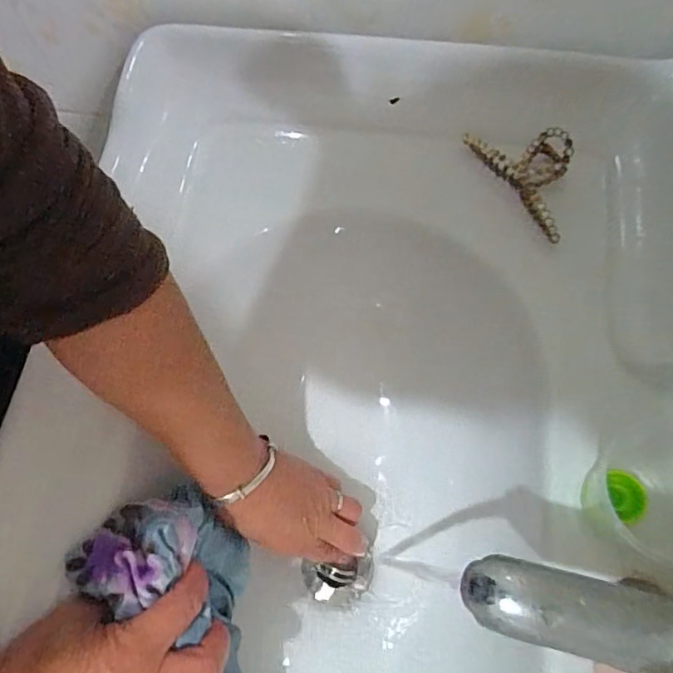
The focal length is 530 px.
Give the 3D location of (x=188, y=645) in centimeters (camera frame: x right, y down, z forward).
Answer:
(-8.8, 18.4, 31.6)

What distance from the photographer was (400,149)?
1.433 feet

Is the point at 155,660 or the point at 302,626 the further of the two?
the point at 302,626

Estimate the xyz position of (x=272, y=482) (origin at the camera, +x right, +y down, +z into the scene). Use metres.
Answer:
(-0.048, 0.109, 0.396)

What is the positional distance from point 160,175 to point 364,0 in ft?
0.70

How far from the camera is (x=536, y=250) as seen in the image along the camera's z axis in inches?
16.39

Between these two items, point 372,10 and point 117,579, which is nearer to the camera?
point 117,579

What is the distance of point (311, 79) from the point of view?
436 mm

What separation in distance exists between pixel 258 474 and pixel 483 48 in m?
0.38

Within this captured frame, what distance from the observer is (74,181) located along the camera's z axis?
22.3 cm

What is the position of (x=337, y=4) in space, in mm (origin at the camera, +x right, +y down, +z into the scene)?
(1, -265, 425)

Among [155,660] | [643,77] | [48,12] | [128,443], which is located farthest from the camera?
[48,12]

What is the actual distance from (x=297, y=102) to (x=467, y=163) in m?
0.15

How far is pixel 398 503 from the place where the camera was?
1.489 ft

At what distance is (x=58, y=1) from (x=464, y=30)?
34.4 centimetres

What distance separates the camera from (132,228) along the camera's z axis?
0.26 m

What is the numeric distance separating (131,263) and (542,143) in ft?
1.02

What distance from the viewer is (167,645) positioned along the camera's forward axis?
30.0 centimetres

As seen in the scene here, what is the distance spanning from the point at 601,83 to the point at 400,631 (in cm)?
45.0

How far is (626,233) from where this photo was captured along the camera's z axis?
1.320ft

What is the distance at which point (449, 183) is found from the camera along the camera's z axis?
0.43 meters

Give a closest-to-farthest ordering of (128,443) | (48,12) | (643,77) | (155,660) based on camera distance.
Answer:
(155,660), (128,443), (643,77), (48,12)

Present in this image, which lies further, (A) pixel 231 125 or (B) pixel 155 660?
(A) pixel 231 125
